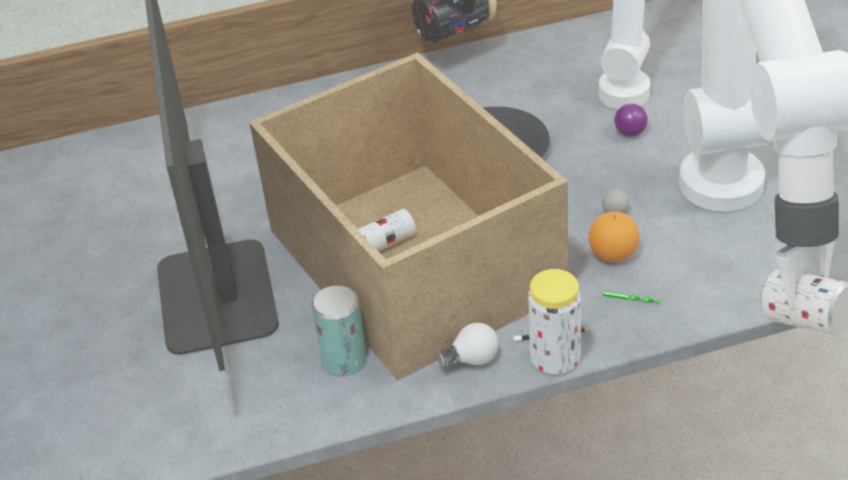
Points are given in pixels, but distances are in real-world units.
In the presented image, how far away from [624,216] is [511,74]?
1.685 feet

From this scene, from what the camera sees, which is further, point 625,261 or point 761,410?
point 761,410

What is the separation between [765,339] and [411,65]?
1.395 m

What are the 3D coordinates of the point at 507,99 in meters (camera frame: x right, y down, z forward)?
(0.149, -0.250, 2.404)

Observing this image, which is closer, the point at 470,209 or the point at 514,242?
the point at 514,242

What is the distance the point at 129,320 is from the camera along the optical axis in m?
2.056

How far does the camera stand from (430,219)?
2173mm

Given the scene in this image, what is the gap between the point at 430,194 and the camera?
2220mm

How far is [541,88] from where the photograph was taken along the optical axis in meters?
2.421

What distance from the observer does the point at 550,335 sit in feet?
6.072

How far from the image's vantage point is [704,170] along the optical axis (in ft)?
7.012

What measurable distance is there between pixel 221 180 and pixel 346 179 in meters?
0.238

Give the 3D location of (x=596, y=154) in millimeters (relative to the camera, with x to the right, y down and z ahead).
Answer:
(290, -144, 2270)

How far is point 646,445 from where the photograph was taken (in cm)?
294.2

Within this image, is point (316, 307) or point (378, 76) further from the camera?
point (378, 76)

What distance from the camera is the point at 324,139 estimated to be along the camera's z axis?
2.124m

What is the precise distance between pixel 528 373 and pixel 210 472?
0.463 meters
